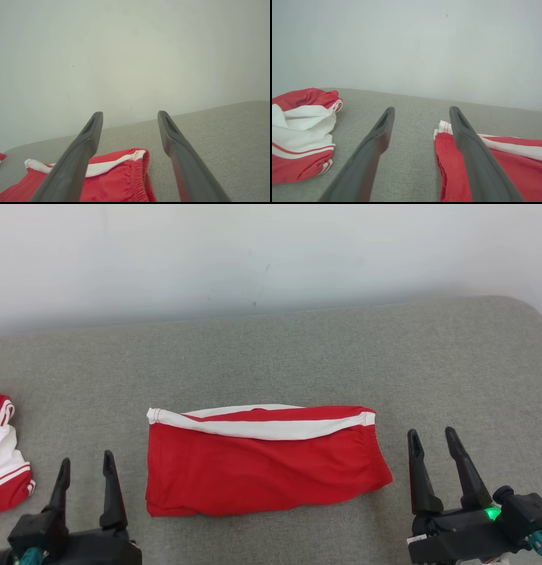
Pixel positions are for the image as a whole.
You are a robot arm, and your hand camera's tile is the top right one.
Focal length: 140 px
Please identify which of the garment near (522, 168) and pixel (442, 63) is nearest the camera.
Comparing how far the garment near (522, 168) and pixel (442, 63) are from the camera, the nearer is the garment near (522, 168).

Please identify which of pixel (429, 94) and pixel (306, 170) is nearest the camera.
Comparing how far pixel (429, 94) and pixel (306, 170) are from the camera, the nearer is pixel (306, 170).

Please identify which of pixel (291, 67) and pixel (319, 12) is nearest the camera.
Comparing how far pixel (291, 67) and pixel (319, 12) are from the camera, the nearer is pixel (319, 12).

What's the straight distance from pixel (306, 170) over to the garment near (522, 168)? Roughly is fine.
The real-world distance between pixel (306, 170) and the garment near (522, 168) is approximately 30 cm.

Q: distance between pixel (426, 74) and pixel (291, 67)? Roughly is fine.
In the real scene, pixel (426, 74) and pixel (291, 67) are separated by 55 cm, point to point.

